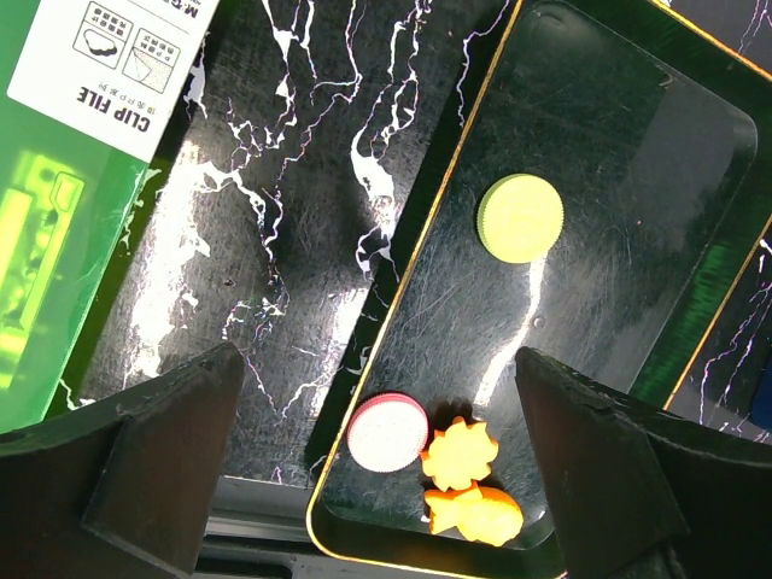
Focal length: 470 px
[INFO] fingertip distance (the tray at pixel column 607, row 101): 7.3 in
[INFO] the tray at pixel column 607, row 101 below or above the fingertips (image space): above
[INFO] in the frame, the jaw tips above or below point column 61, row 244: below
